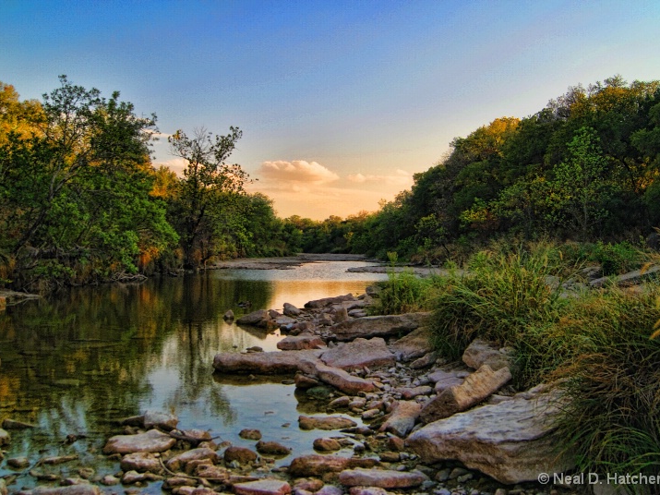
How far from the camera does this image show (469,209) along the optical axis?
144ft

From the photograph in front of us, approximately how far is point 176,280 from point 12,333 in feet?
61.0

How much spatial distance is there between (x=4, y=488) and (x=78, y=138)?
61.9 ft

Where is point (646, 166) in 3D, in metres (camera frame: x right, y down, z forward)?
(18.47, -4.71, 30.30)

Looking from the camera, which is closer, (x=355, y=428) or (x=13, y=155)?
(x=355, y=428)

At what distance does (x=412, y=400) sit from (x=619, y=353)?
3.12 m

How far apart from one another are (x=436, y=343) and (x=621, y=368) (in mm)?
4209

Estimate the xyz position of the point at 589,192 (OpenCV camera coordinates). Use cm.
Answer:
(1477, -312, 2956)

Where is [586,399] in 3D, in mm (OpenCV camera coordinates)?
(1904, 1127, 3853)

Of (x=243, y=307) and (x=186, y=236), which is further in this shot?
(x=186, y=236)

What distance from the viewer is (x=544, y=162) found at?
1444 inches

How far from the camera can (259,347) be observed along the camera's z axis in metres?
10.3

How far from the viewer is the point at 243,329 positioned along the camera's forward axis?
1324 centimetres

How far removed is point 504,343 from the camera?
271 inches

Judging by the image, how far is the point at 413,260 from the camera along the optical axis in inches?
1856

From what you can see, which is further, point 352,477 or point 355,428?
point 355,428

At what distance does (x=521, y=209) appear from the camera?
118ft

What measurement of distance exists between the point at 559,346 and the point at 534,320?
216 centimetres

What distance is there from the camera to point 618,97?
1299 inches

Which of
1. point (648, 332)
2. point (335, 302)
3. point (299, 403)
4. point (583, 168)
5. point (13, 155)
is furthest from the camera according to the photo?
point (583, 168)

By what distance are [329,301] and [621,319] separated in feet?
42.8

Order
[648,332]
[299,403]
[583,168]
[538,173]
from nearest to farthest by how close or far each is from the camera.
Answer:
1. [648,332]
2. [299,403]
3. [583,168]
4. [538,173]

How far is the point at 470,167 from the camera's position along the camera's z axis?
4539 centimetres
